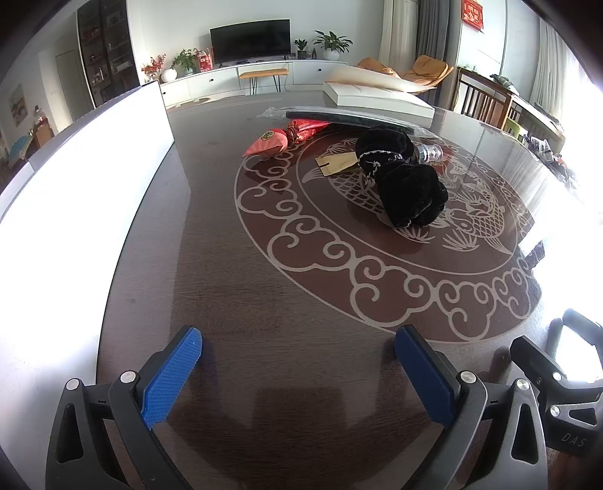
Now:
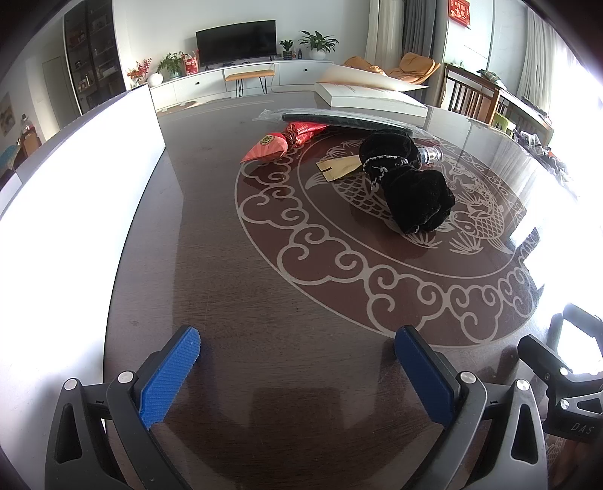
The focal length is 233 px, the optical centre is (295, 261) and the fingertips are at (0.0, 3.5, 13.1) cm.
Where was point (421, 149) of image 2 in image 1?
[420, 147]
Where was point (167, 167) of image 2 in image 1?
[174, 160]
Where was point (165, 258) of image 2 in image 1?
[165, 243]
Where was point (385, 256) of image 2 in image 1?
[374, 248]
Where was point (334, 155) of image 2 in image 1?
[334, 152]
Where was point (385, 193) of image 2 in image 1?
[379, 187]
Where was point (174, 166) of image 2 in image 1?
[181, 159]
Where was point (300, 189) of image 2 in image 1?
[296, 182]
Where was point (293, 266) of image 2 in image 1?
[282, 253]
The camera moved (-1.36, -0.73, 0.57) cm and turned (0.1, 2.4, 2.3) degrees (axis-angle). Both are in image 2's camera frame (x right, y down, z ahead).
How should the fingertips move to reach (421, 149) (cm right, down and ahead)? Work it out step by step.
In image 1: (420, 147)
Lens distortion: too large to triangulate
Depth ≈ 19.5 cm
Right of the camera ≈ 12.9 cm
Down from the camera ≈ -11.6 cm
Offset = (right, down, depth) - fingertips = (12.9, -11.6, 19.5) - (0.0, 3.5, 13.1) = (12.9, -15.1, 6.4) cm
Would closing now pinch that exact spot? no
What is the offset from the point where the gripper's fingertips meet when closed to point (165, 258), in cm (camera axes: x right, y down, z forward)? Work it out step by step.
In image 1: (165, 243)
Lens distortion: too large to triangulate
Depth ≈ 14.7 cm
Right of the camera ≈ -9.2 cm
Down from the camera ≈ -0.2 cm
Offset = (right, down, depth) - fingertips = (-9.2, -0.2, 14.7) - (0.0, 3.5, 13.1) = (-9.2, -3.7, 1.6) cm
Would closing now pinch that exact spot? no
